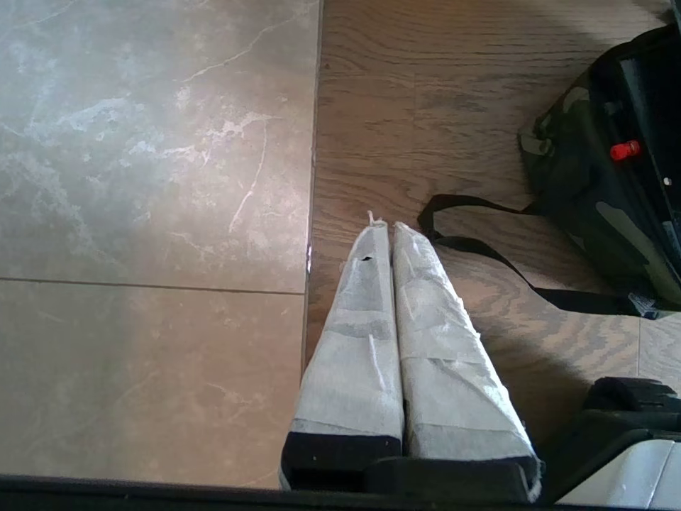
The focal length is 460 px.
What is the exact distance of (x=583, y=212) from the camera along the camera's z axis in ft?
1.689

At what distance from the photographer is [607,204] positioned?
48.3cm

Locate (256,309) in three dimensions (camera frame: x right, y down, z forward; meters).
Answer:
(-0.106, 0.070, 0.585)

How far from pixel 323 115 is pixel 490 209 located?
25.1 centimetres

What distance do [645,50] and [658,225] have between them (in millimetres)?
177

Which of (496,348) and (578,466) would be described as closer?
(578,466)

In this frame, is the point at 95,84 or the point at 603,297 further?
the point at 95,84

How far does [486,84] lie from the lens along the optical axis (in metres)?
0.602

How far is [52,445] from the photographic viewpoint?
581 mm

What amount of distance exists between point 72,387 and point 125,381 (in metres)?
0.070

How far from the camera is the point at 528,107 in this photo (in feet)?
1.967

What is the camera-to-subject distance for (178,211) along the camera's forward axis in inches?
23.38

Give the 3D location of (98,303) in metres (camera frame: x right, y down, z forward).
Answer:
(-0.310, 0.062, 0.586)

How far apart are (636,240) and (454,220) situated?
0.675 feet

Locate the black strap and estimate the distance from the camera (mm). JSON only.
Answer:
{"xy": [494, 249], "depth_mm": 590}

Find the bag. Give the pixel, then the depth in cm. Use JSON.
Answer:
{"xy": [643, 199], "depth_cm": 45.7}

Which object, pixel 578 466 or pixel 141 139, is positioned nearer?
pixel 578 466

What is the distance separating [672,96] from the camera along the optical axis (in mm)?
446

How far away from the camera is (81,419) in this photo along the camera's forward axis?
58.0cm
